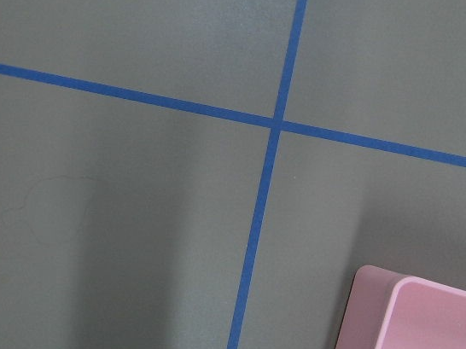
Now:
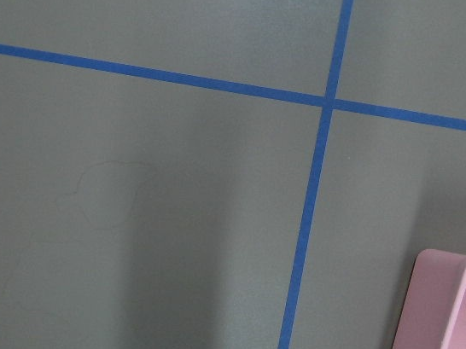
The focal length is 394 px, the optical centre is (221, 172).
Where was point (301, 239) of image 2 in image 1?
[249, 255]
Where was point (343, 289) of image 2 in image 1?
[287, 304]
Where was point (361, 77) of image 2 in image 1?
[307, 100]
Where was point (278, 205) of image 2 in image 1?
[227, 222]
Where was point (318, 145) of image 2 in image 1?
[266, 164]
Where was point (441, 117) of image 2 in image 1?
[380, 141]
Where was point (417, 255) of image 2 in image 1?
[357, 270]
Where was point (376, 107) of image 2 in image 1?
[321, 130]
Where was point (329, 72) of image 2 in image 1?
[278, 94]
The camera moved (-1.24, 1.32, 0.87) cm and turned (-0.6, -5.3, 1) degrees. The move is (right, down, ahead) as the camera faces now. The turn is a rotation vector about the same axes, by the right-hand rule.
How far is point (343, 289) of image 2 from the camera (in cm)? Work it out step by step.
Match in image 1: (287, 304)
Lens distortion: small
Corrected for the turn = (287, 304) rotated by (0.6, 5.3, -1) degrees = (327, 301)
Shift in x = 327 - 343 = -16 px
Pixels from centre = 327 - 221 = 106 px
Depth = (focal length * move right - pixels from centre * move ahead) / shift = (394 * (-1.24) - 106 * 0.87) / (-16) = (-488.56 - 92.22) / (-16) = -580.78 / (-16) = 36.3 cm
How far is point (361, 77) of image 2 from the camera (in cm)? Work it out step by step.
Match in image 1: (307, 100)
Lens distortion: small
Corrected for the turn = (307, 100) rotated by (0.6, 5.3, -1) degrees = (345, 92)
Shift in x = 345 - 361 = -16 px
Pixels from centre = 345 - 221 = 124 px
Depth = (focal length * move right - pixels from centre * move ahead) / shift = (394 * (-1.24) - 124 * 0.87) / (-16) = (-488.56 - 107.88) / (-16) = -596.44 / (-16) = 37.3 cm
